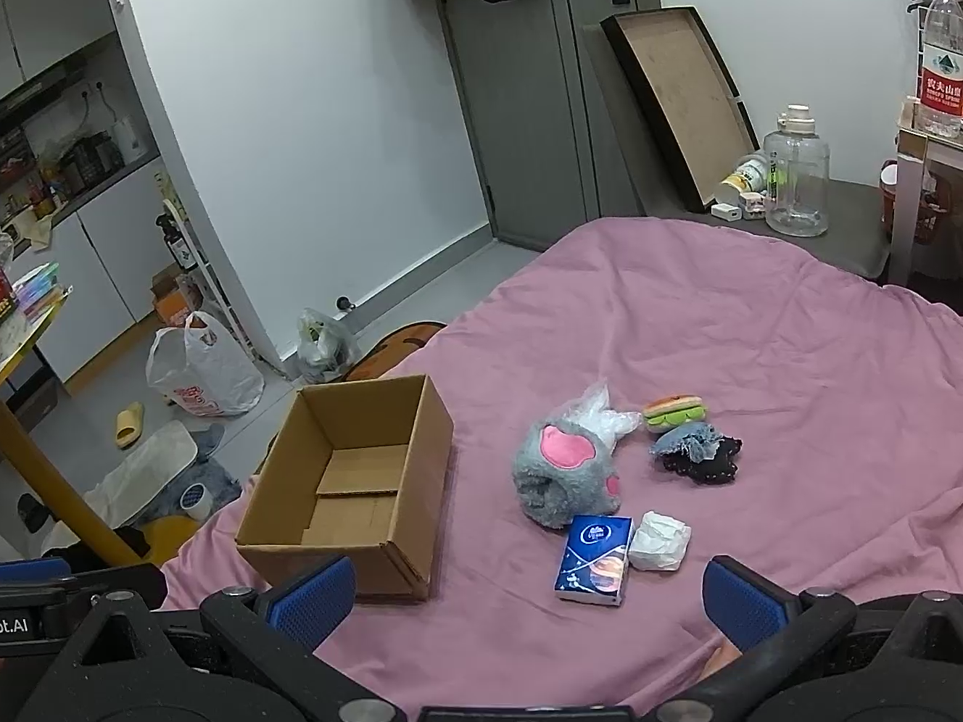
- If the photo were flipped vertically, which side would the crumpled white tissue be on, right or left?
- right
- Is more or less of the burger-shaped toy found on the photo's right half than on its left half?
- more
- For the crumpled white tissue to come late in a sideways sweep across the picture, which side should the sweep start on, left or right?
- left
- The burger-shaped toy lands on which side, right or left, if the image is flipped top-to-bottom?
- right
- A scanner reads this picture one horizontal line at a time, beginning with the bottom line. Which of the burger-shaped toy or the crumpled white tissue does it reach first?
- the crumpled white tissue
